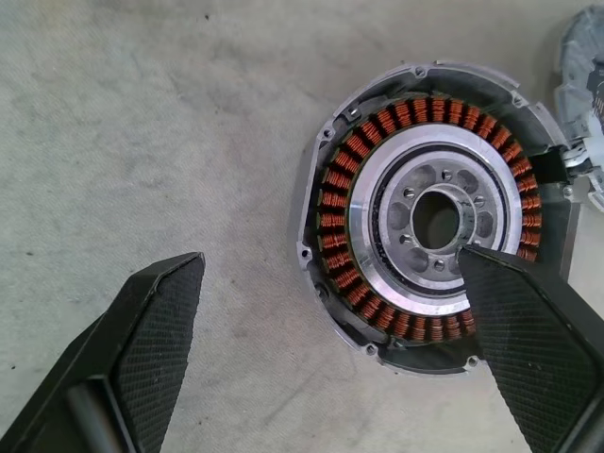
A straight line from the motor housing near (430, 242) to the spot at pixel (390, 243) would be 0.9 inches long.
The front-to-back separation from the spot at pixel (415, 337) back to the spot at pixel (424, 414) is 0.8 inches.
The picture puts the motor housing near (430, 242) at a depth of 5.6 inches.
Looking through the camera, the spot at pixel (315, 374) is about 5.6 inches away.
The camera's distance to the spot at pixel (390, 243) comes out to 5.2 inches.
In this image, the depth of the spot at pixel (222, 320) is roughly 5.3 inches.
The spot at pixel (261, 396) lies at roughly 5.4 inches from the camera.
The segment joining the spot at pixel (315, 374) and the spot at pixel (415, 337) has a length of 1.6 inches.
